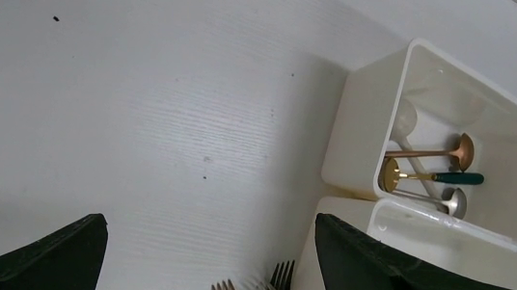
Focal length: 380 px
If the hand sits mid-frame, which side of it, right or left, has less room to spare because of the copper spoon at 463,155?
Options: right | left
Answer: right
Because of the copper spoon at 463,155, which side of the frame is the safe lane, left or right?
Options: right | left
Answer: left
